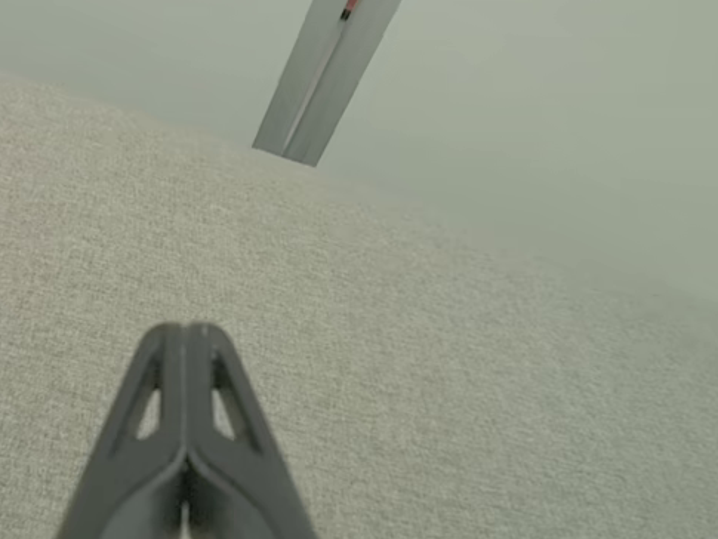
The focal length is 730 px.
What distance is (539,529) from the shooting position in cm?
27.0

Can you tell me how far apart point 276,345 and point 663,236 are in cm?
77.4

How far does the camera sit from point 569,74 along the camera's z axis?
0.81 metres

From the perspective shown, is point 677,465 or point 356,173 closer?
point 677,465

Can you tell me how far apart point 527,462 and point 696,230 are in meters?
0.74

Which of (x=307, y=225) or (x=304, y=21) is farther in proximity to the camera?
(x=304, y=21)

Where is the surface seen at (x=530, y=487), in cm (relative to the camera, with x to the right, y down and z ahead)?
(6.2, 8.1, 28.6)

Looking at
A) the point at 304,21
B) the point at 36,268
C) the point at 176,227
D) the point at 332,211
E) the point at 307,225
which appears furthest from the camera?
the point at 304,21

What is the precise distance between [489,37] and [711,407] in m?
0.47

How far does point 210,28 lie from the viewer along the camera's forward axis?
70.0 cm

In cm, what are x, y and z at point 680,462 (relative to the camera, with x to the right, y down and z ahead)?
(13.6, 8.5, 35.1)

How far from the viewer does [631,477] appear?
323 millimetres

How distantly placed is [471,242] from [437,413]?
194 millimetres

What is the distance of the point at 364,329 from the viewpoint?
1.048ft

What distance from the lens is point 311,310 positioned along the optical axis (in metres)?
0.31

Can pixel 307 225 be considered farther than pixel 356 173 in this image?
No

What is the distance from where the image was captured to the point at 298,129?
78.4cm

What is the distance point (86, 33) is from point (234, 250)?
461mm

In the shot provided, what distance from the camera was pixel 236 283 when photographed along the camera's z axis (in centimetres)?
30.3

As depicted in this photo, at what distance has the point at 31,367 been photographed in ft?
0.70

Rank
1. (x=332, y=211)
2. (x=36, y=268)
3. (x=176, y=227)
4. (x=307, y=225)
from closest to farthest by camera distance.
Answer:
(x=36, y=268) < (x=176, y=227) < (x=307, y=225) < (x=332, y=211)

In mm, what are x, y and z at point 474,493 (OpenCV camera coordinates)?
(40, 79, 268)

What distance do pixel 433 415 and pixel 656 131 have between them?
67.0 cm
